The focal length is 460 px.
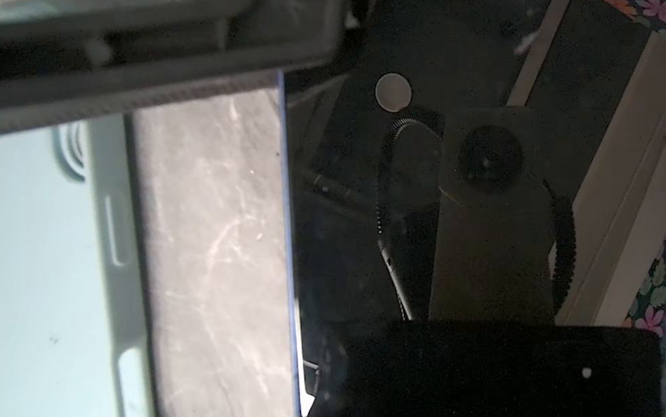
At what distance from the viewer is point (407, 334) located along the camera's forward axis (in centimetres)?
9.4

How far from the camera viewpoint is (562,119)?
85mm

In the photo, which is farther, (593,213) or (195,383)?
(195,383)

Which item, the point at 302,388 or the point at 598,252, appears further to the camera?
the point at 302,388

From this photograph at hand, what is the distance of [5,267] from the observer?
175 mm

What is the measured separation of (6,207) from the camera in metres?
0.17

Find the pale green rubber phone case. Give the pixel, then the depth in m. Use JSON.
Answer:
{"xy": [41, 341], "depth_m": 0.169}

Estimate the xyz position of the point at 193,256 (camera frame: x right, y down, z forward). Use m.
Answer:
(-0.034, 0.012, 0.139)

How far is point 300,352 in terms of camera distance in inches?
4.16

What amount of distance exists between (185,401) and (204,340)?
0.02 meters

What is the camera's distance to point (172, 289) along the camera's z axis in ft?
0.47

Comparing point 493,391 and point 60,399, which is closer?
point 493,391

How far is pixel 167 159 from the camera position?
142 millimetres

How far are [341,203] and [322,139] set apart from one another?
0.01 m

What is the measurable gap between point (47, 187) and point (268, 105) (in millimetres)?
77

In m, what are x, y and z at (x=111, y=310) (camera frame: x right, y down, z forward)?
(-0.056, 0.026, 0.148)

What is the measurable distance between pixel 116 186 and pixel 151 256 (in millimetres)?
20

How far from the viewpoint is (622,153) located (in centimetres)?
8.0
